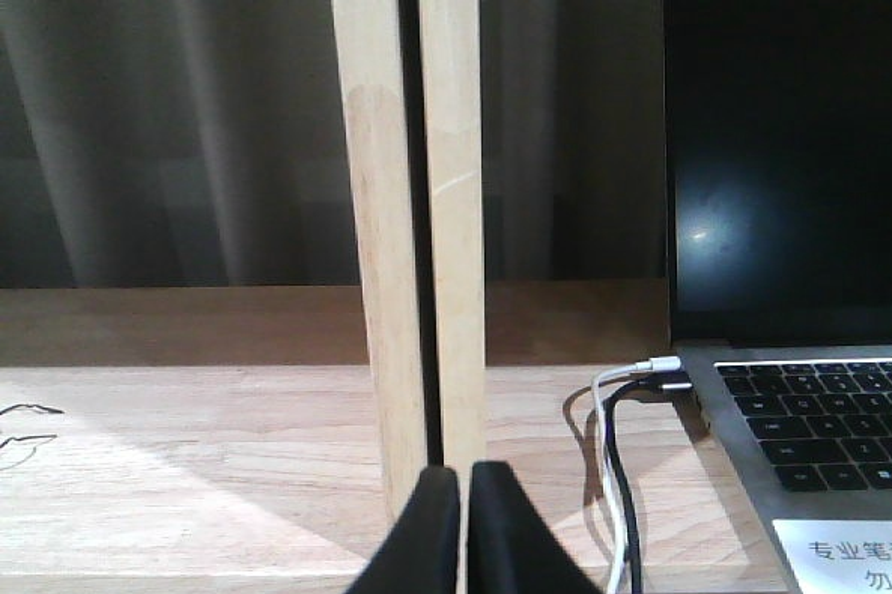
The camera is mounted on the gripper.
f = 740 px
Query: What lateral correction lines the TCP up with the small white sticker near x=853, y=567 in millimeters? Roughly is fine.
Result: 159 mm right.
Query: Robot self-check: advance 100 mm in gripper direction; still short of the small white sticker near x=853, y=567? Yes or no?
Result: Yes.
